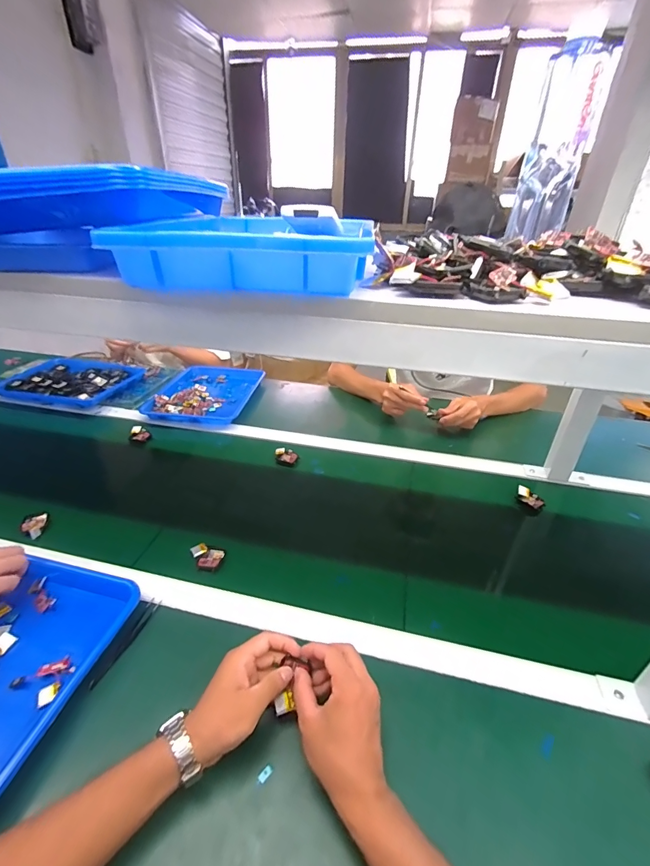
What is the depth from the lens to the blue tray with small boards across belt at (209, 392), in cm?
110.8
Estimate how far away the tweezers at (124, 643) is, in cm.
49.8
